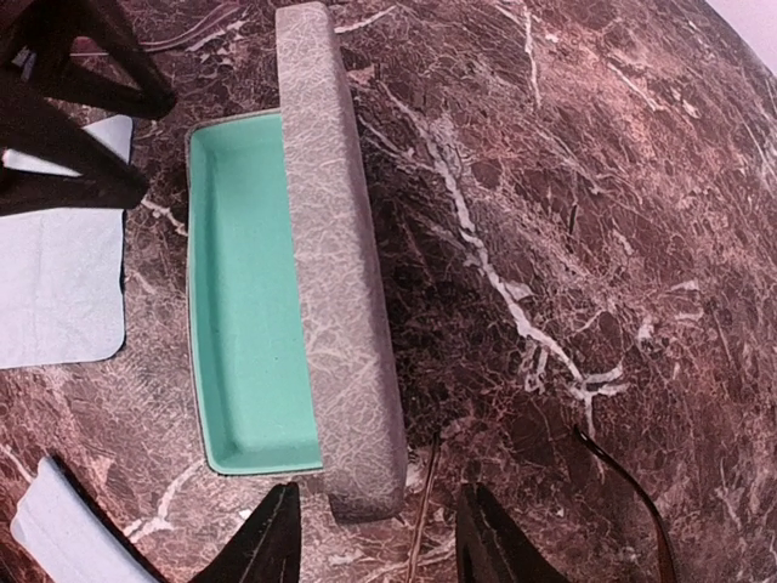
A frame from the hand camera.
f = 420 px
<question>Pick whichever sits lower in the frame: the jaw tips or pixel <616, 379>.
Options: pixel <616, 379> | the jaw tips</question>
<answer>the jaw tips</answer>
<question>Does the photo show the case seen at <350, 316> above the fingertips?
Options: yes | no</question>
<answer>yes</answer>
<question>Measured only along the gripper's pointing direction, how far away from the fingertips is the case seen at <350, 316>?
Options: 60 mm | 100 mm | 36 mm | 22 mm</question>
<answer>22 mm</answer>
